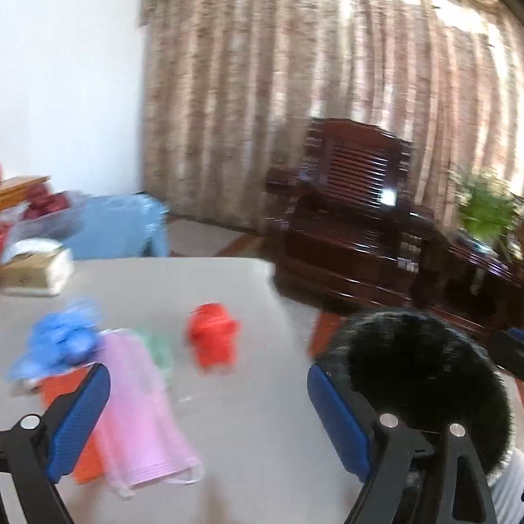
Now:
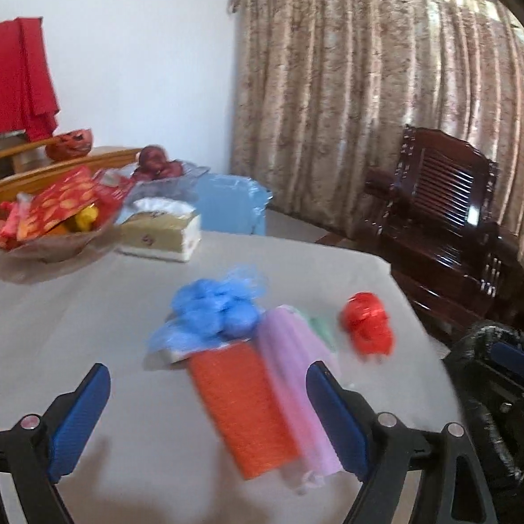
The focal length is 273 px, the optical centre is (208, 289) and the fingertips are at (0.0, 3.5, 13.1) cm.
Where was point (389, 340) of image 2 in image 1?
[231, 349]
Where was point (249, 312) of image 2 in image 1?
[86, 339]
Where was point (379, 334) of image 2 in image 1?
[219, 345]
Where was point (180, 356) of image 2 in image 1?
[35, 383]
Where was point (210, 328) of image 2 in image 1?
[49, 358]
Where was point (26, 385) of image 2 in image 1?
out of view
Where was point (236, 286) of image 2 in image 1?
[74, 318]
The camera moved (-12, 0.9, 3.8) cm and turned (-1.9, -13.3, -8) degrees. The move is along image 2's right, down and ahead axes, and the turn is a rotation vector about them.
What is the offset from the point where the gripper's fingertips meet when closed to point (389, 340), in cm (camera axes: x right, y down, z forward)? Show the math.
In image 1: (231, 349)
Lens distortion: too large to triangulate
Estimated depth ≈ 25.0 cm
Right of the camera ≈ 20.0 cm
Down from the camera ≈ 5.7 cm
Offset = (right, down, depth) − fingertips = (20.0, 5.7, 25.0) − (0.0, 3.5, 13.1) = (20.0, 2.2, 11.9) cm
Between the fingers? no
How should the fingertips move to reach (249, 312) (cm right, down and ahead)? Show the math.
In image 1: (86, 339)
Lens distortion: too large to triangulate
Estimated depth ≈ 27.6 cm
Right of the camera = (x − centre x) × depth / focal length = (249 − 208) × 27.6 / 273 = 4.1 cm
Down from the camera = (y − centre y) × depth / focal length = (312 − 289) × 27.6 / 273 = 2.3 cm
Offset = (right, down, depth) − fingertips = (4.1, 2.3, 27.6) − (0.0, 3.5, 13.1) = (4.1, -1.2, 14.5) cm
Between the fingers? no
